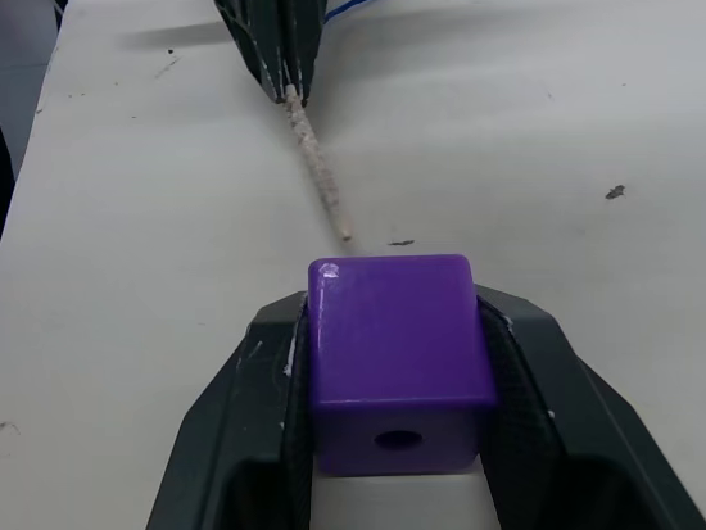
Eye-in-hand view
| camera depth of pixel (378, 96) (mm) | 161 |
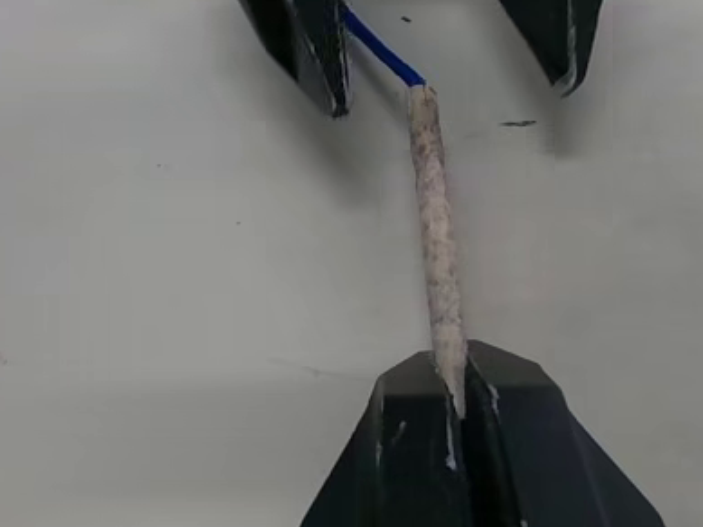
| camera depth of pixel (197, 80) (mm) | 132 |
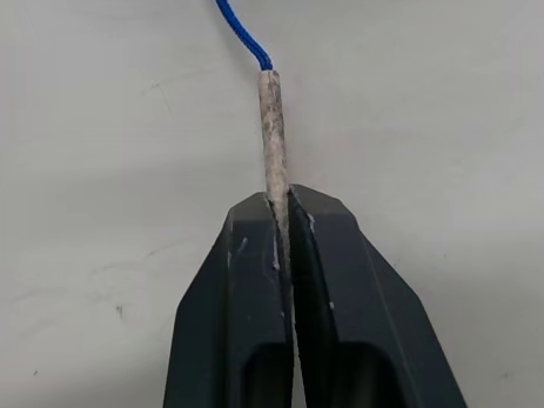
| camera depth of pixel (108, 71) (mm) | 110 |
